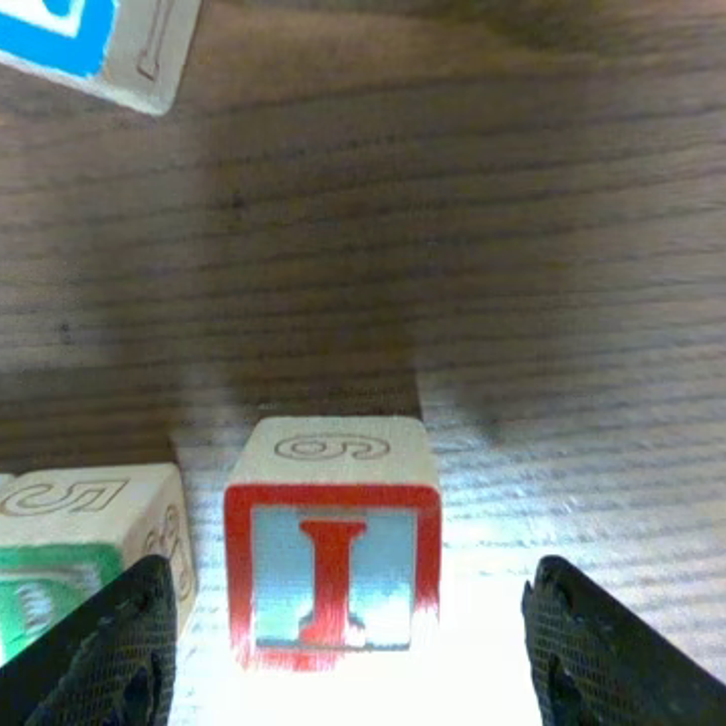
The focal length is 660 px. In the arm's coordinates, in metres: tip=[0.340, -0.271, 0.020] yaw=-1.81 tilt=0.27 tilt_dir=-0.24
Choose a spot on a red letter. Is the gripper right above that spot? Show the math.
Red letter: pixel (333, 535)
Where the gripper would land: (339, 595)
Gap right in the image: about -0.001 m
Gap up in the image: about 0.012 m
Image right, in the arm's axes = (cos(yaw), sin(yaw)) = (cos(-1.81), sin(-1.81)) = (-0.237, -0.972)
Image up, in the arm's axes = (-sin(yaw), cos(yaw)) = (0.972, -0.237)
Move = gap right * image right + gap up * image up = -0.001 * (-0.237, -0.972) + 0.012 * (0.972, -0.237) = (0.012, -0.002) m
New position = tip + move = (0.340, -0.271) + (0.012, -0.002) = (0.352, -0.273) m
Distance to move = sqrt(0.012^2 + (-0.002)^2) = 0.012 m
Lined up (within 0.02 m)? 0.012 < 0.02, so yes
